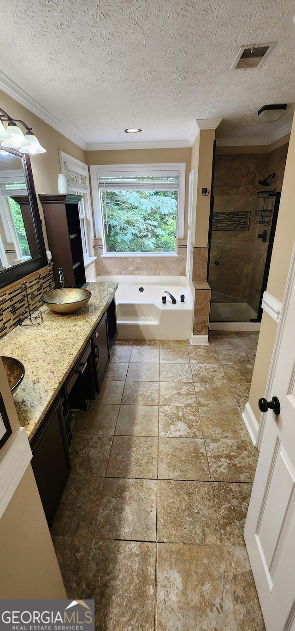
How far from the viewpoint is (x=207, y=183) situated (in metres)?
2.94

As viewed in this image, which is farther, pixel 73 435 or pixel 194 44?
pixel 73 435

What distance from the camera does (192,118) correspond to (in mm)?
2691

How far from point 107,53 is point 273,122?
6.43 feet

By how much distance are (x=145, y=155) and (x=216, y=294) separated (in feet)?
7.43

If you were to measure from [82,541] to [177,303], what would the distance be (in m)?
2.63

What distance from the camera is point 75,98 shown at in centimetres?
215

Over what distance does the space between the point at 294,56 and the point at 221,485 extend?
104 inches

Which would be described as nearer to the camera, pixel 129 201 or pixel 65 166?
pixel 65 166

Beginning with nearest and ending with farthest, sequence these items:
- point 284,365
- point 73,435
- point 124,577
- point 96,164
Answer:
point 284,365
point 124,577
point 73,435
point 96,164

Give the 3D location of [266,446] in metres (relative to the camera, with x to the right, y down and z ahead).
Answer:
(0.48, 0.53, 1.09)

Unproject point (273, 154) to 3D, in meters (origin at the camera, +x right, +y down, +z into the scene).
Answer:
(1.64, -2.10, 3.48)

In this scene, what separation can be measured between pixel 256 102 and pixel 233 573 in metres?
3.27

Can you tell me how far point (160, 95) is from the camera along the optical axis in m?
2.13

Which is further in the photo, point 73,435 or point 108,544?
point 73,435

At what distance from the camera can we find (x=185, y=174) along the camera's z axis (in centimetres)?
383

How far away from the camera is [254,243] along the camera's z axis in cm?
404

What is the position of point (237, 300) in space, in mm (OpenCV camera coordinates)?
(1432, -232, 4273)

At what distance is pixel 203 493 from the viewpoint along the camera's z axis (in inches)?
63.5

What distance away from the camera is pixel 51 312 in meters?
2.20

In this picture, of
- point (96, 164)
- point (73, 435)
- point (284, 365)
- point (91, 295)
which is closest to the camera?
point (284, 365)

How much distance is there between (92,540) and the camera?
1.40m

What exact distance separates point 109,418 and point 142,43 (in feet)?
8.03
